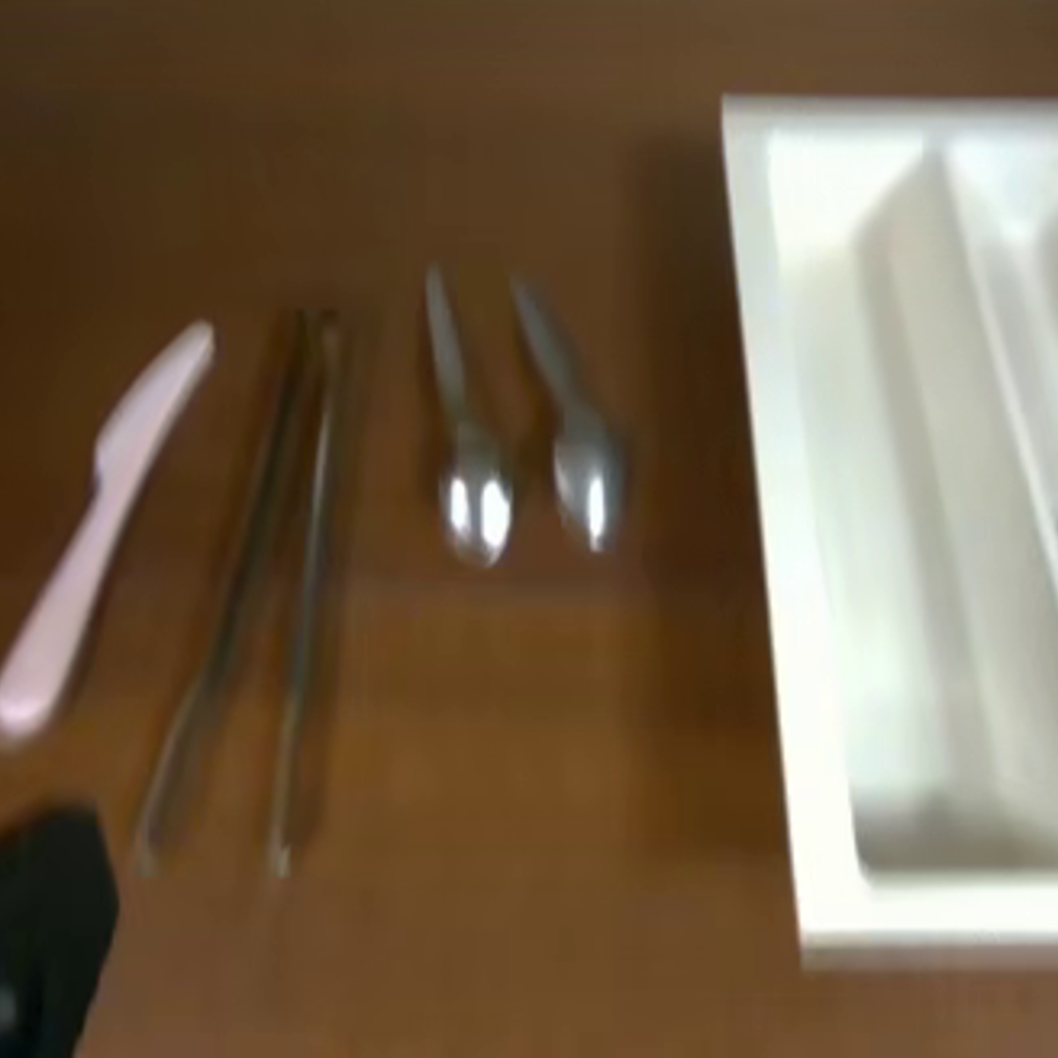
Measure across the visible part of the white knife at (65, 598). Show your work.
Actual size ≈ 17.6 cm
Opposite edges: (1, 744), (184, 331)
Size in the image = √((184 − 1)² + (744 − 331)²) = 452 px
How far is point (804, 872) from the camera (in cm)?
28.1
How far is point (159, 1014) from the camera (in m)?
0.300
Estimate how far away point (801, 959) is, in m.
0.312
